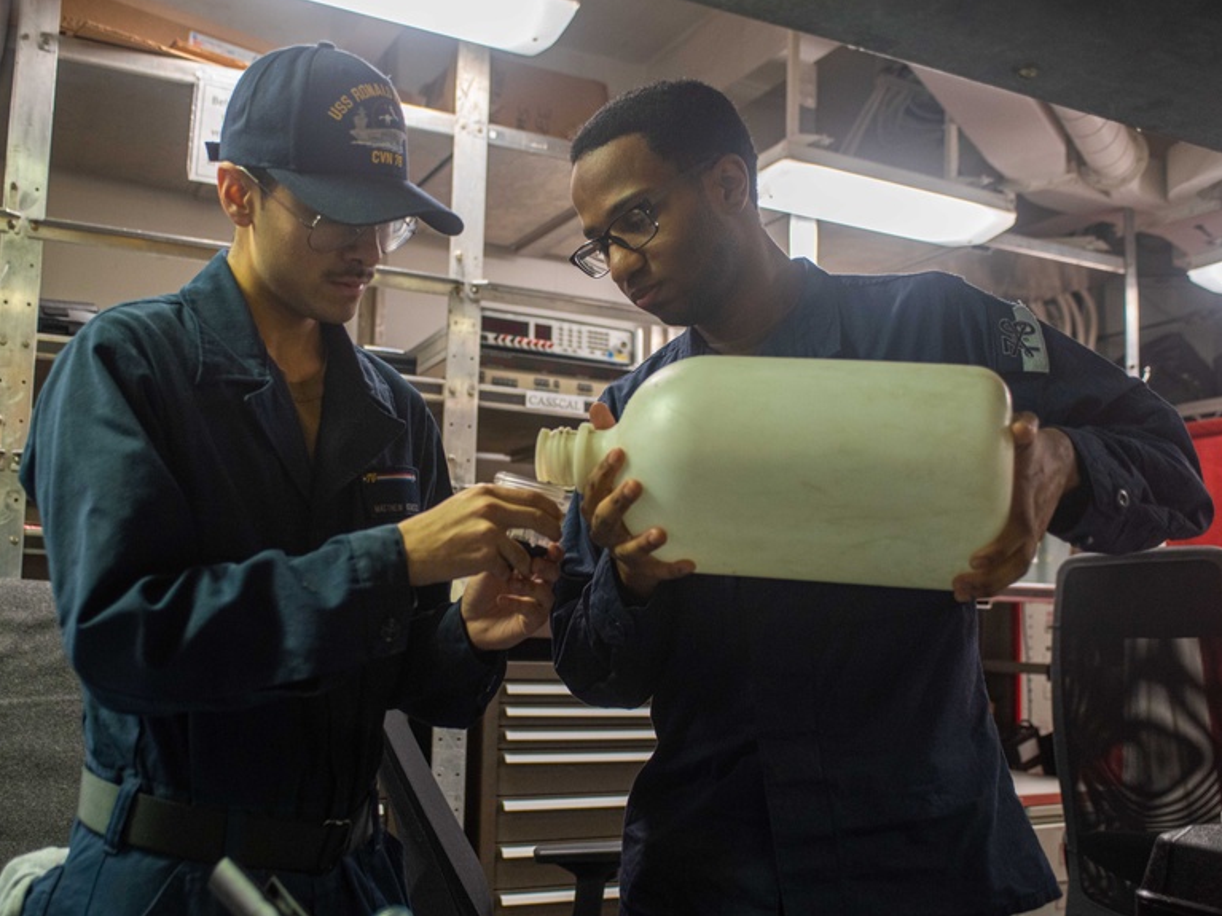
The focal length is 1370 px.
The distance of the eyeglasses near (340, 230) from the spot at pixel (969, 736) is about 70.3 cm.
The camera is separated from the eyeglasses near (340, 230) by 118.3 cm.
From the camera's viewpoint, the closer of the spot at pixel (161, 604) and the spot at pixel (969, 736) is the spot at pixel (161, 604).
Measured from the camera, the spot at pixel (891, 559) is 99.4 cm away.
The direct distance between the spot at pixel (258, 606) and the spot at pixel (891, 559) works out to 45.7 cm.
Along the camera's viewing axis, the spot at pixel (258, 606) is 98.5 cm out.
